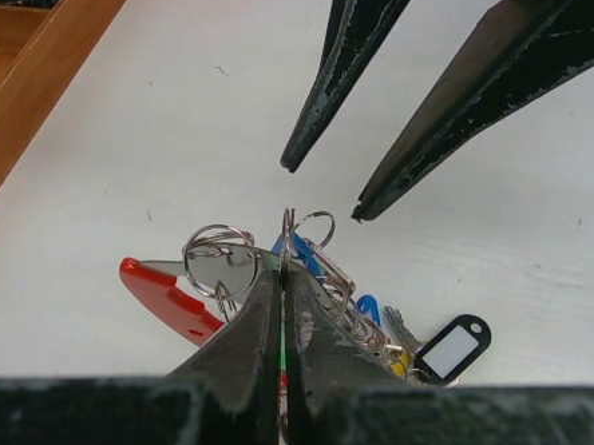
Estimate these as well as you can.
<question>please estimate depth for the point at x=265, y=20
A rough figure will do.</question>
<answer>43 centimetres.</answer>
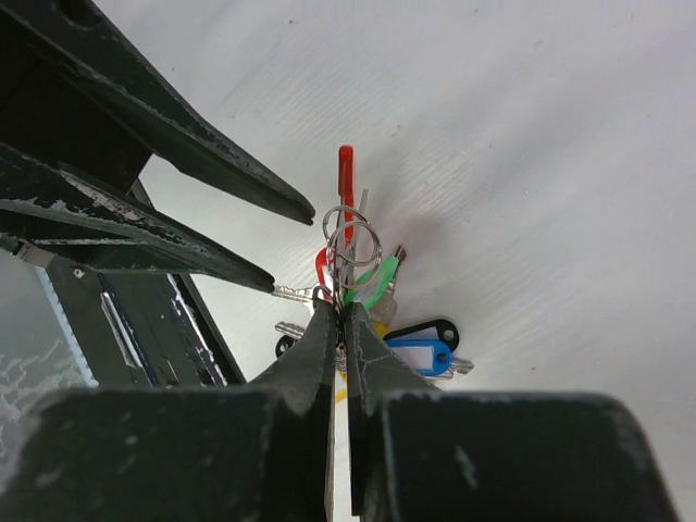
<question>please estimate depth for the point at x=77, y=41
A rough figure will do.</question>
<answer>11 centimetres.</answer>
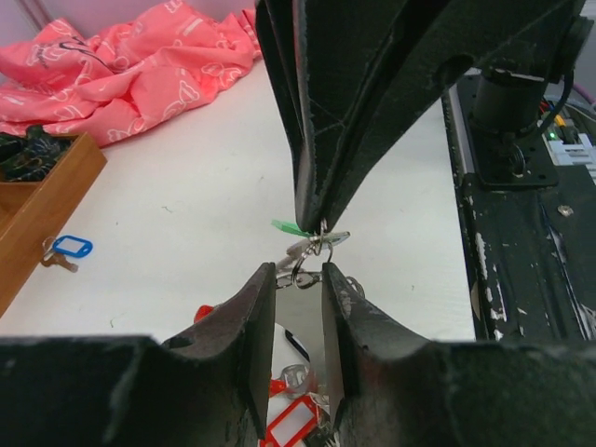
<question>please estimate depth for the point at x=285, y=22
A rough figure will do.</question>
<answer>10 centimetres.</answer>
